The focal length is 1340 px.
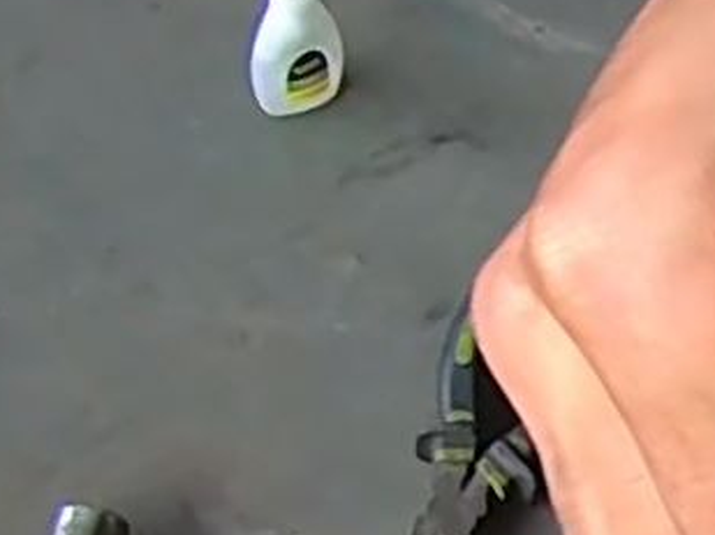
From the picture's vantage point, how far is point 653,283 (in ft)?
0.412

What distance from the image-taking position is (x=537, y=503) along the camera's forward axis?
0.412m

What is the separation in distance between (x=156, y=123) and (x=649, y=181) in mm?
395

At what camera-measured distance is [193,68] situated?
519 millimetres

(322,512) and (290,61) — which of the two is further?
(290,61)

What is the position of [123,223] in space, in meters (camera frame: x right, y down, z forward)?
(-0.085, -0.016, 0.481)

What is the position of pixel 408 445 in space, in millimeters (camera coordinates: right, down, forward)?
(16, 56, 425)

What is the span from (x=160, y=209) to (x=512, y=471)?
0.166 m

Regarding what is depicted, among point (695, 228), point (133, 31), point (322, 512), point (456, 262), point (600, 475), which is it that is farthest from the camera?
point (133, 31)

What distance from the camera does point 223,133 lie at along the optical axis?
1.657ft

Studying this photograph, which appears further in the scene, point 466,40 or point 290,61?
point 466,40

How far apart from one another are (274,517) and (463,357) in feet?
0.257

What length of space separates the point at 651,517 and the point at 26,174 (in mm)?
380

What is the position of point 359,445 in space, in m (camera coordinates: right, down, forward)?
(0.001, 0.057, 0.428)

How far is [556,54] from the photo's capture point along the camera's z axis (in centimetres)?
53.1

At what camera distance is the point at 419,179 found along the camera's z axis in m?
0.494

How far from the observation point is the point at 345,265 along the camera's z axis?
18.55 inches

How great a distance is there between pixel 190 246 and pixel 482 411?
12.5 centimetres

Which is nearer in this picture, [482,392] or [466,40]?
[482,392]

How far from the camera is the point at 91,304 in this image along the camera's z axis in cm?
46.2

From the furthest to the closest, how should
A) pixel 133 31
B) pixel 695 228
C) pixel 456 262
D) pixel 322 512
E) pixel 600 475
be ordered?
pixel 133 31, pixel 456 262, pixel 322 512, pixel 600 475, pixel 695 228

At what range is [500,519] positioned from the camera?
0.408 metres

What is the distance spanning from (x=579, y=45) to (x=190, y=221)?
0.172 meters
